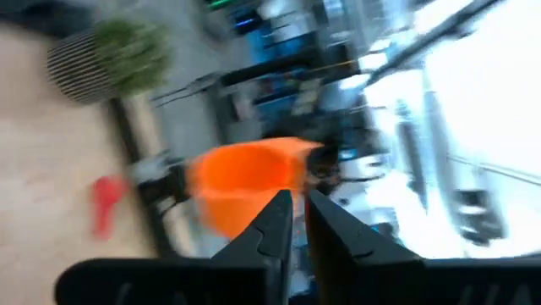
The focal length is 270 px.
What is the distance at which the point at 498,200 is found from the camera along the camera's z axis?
3011 mm

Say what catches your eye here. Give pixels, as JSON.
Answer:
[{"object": "orange cup", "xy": [245, 183]}]

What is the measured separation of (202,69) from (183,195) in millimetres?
3082

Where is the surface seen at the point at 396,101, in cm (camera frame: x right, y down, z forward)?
(177.4, -76.8, 389.3)

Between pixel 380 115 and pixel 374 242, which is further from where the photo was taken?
pixel 380 115

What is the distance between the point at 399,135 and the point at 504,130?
1.346m

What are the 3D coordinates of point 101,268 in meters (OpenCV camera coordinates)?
(-0.022, 0.014, 0.034)

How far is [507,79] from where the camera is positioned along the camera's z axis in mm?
2494

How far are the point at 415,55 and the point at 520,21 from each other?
0.814 m

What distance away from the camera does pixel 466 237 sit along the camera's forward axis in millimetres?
3434

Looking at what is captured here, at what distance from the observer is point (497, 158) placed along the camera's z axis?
113.99 inches

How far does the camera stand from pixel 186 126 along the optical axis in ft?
8.977

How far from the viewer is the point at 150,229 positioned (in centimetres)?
67.8

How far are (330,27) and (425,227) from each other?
3.523 meters

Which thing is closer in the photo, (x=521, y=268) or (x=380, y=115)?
(x=521, y=268)

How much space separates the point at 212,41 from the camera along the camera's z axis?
4.064m

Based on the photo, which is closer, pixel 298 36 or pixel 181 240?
pixel 181 240

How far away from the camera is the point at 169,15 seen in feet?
9.732
